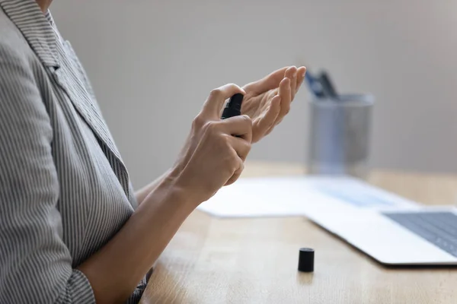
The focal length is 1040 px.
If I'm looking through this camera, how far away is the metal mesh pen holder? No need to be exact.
roughly 1.30 m
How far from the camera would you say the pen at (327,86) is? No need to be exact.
roughly 1.33 m
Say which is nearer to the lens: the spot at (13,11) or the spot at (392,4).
the spot at (13,11)
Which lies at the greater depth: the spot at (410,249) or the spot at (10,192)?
the spot at (410,249)
